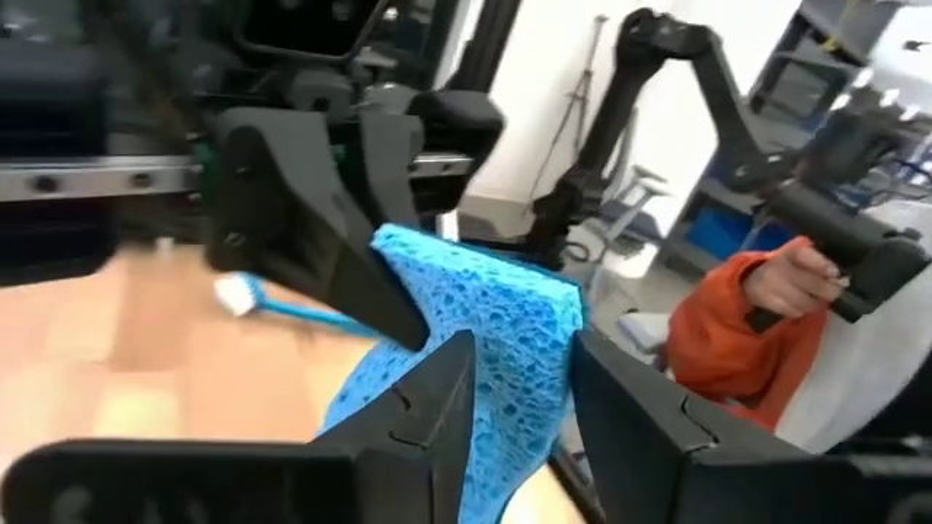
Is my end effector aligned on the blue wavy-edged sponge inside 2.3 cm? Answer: Yep.
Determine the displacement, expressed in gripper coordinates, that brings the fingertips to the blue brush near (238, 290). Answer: Move 23.8 cm to the left, 12.2 cm down and 32.7 cm forward.
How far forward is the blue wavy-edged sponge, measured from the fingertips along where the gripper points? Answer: 1.0 cm forward.
